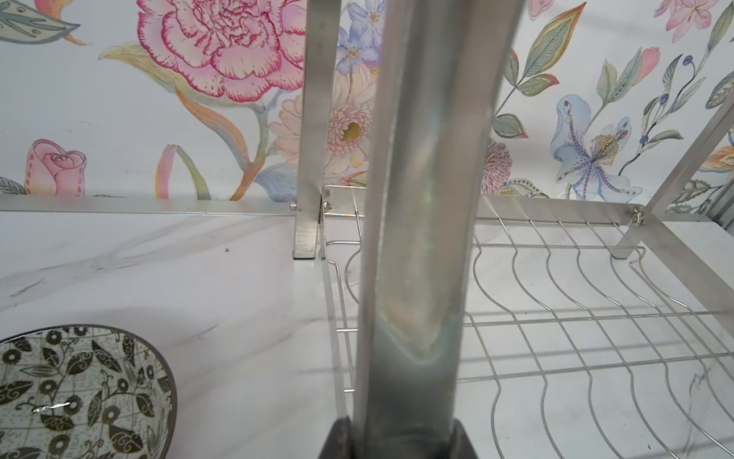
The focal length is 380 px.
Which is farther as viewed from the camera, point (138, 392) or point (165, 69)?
point (165, 69)

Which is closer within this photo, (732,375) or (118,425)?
(118,425)

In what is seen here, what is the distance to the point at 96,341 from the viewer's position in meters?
0.225

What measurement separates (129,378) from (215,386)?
0.177 feet

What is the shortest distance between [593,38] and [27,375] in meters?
0.550

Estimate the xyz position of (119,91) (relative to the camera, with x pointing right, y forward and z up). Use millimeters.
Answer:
(-218, 358, 115)

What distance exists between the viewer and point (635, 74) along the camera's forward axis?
0.447 metres

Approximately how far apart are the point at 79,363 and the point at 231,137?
234mm

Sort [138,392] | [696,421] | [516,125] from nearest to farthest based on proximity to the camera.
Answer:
1. [138,392]
2. [696,421]
3. [516,125]

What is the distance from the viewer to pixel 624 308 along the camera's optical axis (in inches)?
14.92

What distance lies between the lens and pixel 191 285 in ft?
1.065

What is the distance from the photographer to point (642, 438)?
28.1 centimetres

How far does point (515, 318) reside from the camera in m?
0.343

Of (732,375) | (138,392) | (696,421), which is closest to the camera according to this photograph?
(138,392)

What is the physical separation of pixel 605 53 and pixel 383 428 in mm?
501

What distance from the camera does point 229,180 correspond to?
1.404ft

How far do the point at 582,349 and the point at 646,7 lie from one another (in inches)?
14.02

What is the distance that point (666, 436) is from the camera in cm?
28.5

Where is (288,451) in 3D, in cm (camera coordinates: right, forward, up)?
(-4.7, 24.5, -12.9)

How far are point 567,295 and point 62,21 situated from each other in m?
0.499

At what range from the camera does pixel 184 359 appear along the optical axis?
27.9 cm

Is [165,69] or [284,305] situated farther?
[165,69]

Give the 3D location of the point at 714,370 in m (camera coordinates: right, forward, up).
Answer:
(0.333, 0.341, -0.126)
